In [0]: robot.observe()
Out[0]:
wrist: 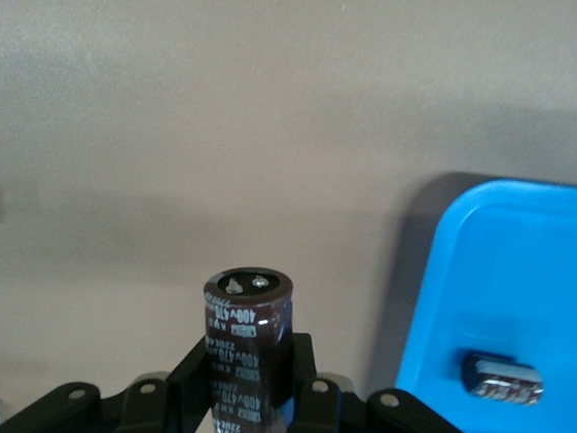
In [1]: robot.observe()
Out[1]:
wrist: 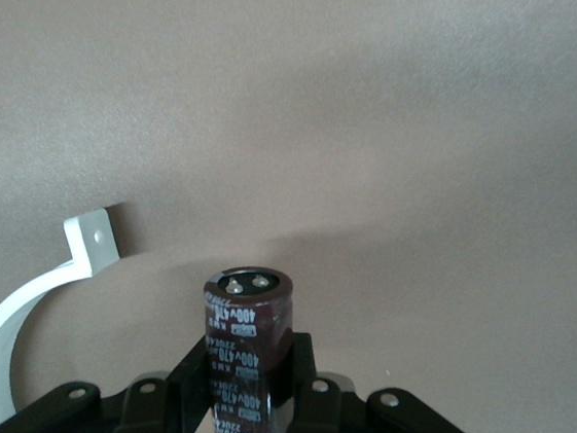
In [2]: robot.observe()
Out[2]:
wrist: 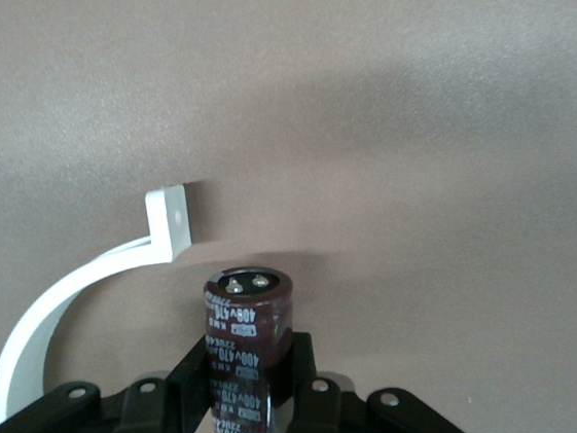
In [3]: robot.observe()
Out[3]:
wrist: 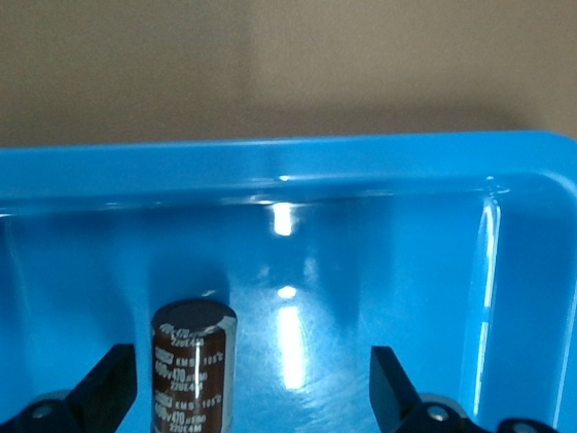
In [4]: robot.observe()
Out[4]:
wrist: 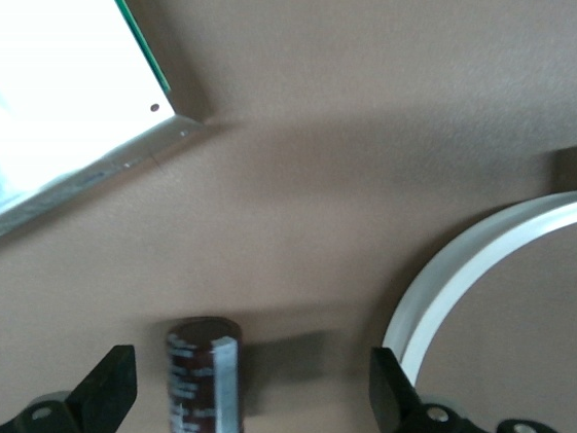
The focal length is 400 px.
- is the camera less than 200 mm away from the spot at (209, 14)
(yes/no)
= yes
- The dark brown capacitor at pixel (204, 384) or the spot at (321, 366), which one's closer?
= dark brown capacitor at pixel (204, 384)
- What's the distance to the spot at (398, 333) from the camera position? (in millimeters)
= 158
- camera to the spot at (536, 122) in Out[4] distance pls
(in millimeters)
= 158
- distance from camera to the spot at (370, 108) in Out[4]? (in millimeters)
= 157
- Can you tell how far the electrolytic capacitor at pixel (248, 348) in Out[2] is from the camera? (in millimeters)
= 124
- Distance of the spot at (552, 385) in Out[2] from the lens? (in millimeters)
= 181
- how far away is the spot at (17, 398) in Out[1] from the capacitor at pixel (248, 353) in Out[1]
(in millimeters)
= 158
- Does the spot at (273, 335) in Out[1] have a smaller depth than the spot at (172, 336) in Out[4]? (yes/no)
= yes
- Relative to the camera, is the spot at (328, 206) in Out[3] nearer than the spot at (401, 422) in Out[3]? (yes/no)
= no
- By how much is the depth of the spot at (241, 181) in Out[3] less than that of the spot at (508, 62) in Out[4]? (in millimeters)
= 37
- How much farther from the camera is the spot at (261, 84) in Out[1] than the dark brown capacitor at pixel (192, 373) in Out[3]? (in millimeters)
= 40
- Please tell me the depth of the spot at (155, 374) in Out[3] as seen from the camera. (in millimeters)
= 133
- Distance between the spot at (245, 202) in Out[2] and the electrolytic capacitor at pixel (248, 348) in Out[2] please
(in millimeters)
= 59
